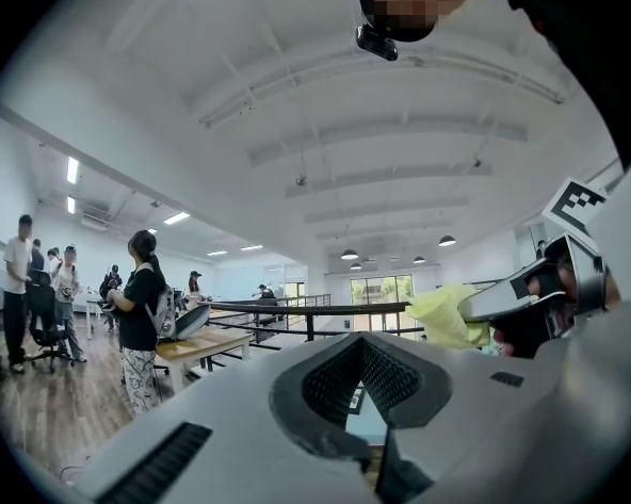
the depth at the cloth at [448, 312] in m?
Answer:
roughly 0.12 m
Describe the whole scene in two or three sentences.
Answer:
A wide fisheye view shows a bright, white-walled room with a beamed ceiling, hanging lamps and a dark railing. Several people stand on the left near an office chair and tables, one of them wearing a backpack and patterned trousers. Gripper parts fill the foreground, and on the right another device with a black-and-white square marker is next to some yellow material.
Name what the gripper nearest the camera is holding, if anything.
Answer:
Nothing that can be seen
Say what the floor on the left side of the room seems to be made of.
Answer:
Wood or wood-look planks
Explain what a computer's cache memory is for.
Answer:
It keeps frequently used data close to the processor so that it can be reached faster.
